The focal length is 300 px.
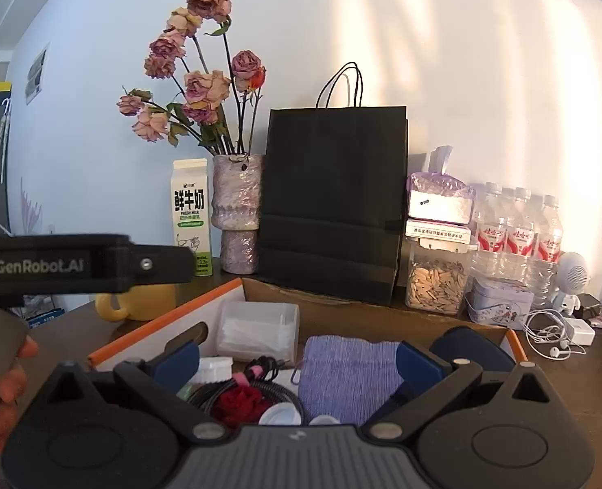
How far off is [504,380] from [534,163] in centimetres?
57.6

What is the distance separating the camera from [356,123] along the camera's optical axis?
46.7 cm

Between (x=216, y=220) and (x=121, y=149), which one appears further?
(x=121, y=149)

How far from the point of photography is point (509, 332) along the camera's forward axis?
0.248 m

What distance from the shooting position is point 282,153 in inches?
20.77

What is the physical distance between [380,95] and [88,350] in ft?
2.139

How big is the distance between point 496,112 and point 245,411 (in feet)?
2.041

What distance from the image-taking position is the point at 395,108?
425 millimetres

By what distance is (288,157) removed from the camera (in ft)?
1.723

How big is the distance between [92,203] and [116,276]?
3.820 feet

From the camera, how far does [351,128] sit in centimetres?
47.2

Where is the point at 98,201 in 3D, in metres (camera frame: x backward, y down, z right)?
(-0.957, -0.180, -0.764)

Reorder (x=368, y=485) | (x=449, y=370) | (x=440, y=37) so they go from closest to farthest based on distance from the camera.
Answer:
(x=368, y=485) → (x=449, y=370) → (x=440, y=37)

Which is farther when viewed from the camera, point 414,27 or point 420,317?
point 414,27

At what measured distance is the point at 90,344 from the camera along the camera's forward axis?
1.028ft

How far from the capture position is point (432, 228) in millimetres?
405

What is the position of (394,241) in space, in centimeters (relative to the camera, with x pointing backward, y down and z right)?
(-46.8, -0.7, 14.9)

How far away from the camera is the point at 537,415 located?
1.82 inches

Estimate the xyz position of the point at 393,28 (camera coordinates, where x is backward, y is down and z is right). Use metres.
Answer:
(-0.492, -0.457, 0.190)

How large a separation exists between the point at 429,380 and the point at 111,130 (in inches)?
45.22

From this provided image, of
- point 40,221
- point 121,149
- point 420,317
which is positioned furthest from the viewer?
point 40,221

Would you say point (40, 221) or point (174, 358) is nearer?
point (174, 358)

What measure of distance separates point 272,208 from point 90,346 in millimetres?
383
